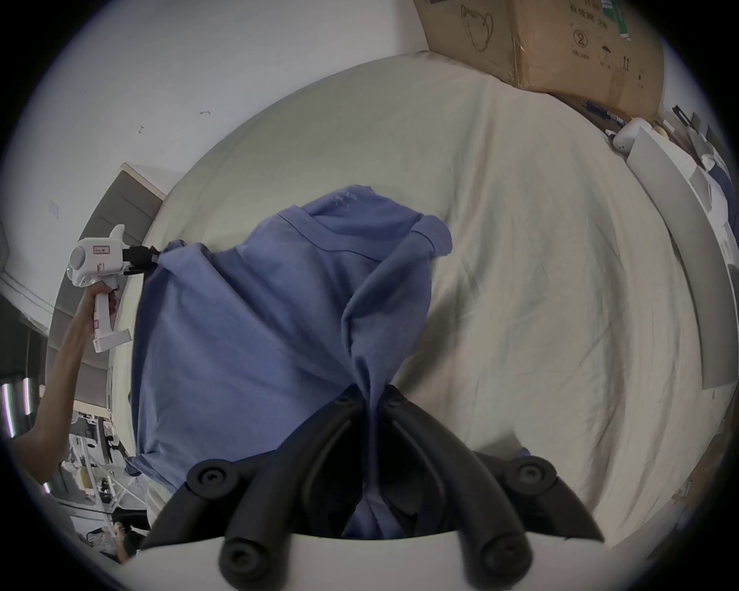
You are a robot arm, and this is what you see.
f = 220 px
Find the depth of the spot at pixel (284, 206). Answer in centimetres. About 21.6 centimetres
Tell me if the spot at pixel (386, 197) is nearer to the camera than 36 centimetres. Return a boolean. True
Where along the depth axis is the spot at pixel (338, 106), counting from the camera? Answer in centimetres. About 30.8 centimetres
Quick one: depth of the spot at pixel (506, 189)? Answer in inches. About 5.4 inches
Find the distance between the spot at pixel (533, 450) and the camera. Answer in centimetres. About 7.8 centimetres
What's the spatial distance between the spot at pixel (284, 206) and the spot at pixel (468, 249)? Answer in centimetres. About 19.0 centimetres
